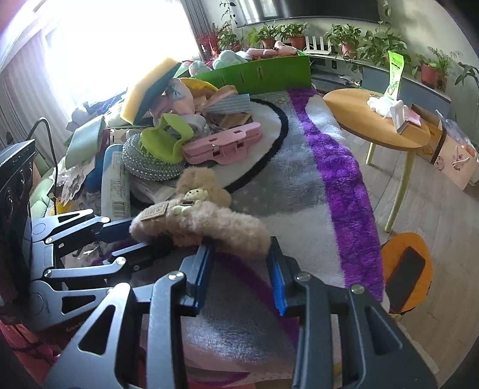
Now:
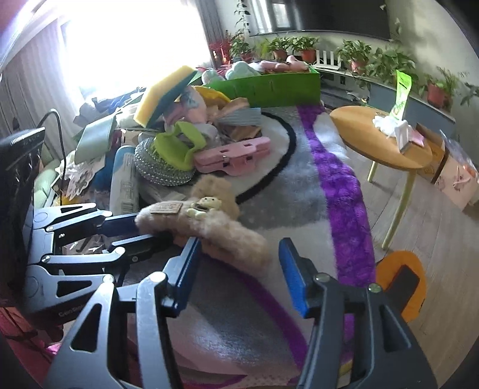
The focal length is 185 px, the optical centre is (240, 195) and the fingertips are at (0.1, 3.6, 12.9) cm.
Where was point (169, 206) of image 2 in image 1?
[156, 208]
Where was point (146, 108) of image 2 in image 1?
[131, 104]
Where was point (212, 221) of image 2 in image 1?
[199, 213]
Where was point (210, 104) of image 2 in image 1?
[198, 95]
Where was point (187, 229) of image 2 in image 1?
[178, 228]
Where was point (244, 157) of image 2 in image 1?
[234, 144]
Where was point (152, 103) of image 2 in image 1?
[137, 98]
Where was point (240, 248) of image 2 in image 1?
[232, 235]
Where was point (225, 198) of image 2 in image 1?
[212, 188]
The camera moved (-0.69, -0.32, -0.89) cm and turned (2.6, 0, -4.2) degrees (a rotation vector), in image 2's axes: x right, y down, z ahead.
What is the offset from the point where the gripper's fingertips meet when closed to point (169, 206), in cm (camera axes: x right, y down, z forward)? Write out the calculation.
Match in image 1: (156, 208)
Lens distortion: too large to triangulate
Depth by eye ≈ 13.3 cm
Right of the camera ≈ -5.4 cm
Down from the camera ≈ 0.8 cm
Offset = (right, down, depth) - fingertips = (-5.4, 0.8, 13.3) - (0.1, 3.6, 12.9) = (-5.5, -2.8, 0.4) cm
Between the fingers? no
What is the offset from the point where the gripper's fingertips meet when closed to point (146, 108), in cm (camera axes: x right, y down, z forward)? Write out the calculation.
Match in image 1: (131, 104)
Lens distortion: too large to triangulate
Depth by eye ≈ 19.1 cm
Right of the camera ≈ -11.9 cm
Down from the camera ≈ -10.9 cm
Offset = (right, down, depth) - fingertips = (-11.9, -10.9, 19.1) - (0.1, 3.6, 12.9) = (-12.0, -14.5, 6.2) cm
Between the fingers? no
